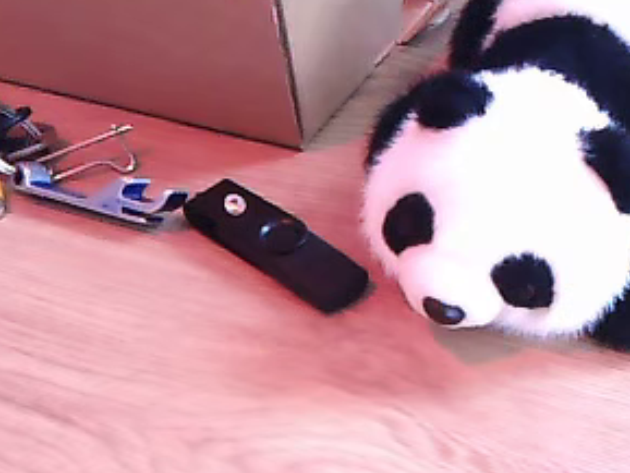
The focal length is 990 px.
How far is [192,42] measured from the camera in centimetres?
35.7

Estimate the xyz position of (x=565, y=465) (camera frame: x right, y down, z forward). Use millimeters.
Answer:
(64, 59, 245)

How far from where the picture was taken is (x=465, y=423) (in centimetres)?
26.0

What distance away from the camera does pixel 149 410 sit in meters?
0.280

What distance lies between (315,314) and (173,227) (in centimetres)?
6.7

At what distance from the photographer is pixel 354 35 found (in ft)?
1.259

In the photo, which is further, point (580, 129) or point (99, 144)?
point (99, 144)

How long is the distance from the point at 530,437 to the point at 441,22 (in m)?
0.224

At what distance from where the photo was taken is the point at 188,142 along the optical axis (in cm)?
38.0

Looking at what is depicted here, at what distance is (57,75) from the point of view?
0.406m

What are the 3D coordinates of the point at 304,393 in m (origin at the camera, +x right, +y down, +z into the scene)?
(-0.003, 0.044, 0.277)

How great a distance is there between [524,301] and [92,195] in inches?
6.17

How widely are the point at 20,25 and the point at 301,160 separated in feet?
0.394

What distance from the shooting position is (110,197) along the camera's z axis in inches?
13.47

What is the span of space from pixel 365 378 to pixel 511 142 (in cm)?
7.8

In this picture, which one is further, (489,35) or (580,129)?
(489,35)

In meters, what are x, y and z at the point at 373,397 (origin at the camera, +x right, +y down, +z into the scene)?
(0.016, 0.045, 0.272)

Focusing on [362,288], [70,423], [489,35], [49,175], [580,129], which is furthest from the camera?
[49,175]

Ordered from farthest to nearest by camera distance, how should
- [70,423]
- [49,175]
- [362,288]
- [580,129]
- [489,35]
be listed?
[49,175]
[489,35]
[362,288]
[70,423]
[580,129]

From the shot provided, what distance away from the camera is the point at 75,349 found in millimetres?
302

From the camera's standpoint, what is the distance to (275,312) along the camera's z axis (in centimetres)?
30.4

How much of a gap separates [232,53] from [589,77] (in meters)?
0.131

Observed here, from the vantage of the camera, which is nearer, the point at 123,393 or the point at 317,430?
the point at 317,430
